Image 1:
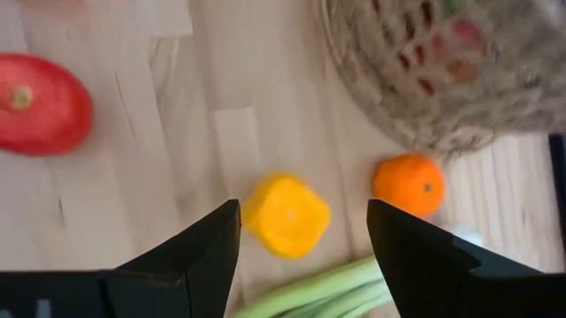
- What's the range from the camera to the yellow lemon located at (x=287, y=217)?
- Roughly 24.1 centimetres.
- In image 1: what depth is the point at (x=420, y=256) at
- Roughly 7.4 centimetres.
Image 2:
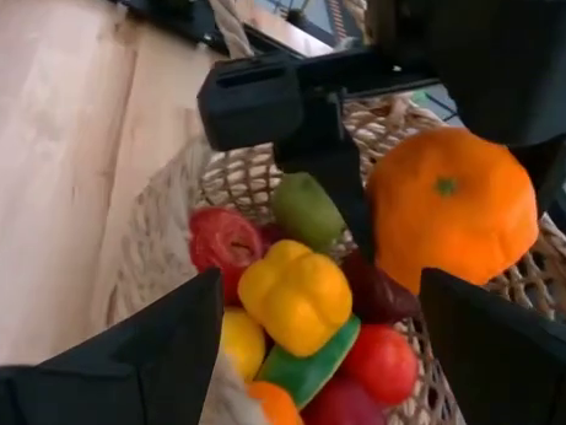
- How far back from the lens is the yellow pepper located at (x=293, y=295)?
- Roughly 26.5 centimetres.
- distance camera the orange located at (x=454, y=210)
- Roughly 15.8 centimetres.
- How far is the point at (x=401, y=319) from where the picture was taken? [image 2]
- Roughly 39.3 centimetres.
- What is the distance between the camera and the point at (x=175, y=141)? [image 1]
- Roughly 28.1 centimetres.
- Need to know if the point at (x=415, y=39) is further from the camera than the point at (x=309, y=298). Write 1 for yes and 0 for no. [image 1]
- 0
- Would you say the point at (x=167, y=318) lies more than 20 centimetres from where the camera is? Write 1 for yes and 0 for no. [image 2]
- 0
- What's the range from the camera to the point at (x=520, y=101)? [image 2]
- Roughly 9.2 centimetres.
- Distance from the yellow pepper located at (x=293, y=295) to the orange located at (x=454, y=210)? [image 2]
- Roughly 13.5 centimetres.
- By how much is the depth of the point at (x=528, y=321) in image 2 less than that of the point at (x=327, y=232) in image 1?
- 26.0 centimetres.
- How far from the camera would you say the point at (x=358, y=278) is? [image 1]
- Roughly 31.8 centimetres.
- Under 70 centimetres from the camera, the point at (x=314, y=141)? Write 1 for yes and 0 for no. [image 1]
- 1
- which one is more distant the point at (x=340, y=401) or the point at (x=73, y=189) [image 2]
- The point at (x=73, y=189).
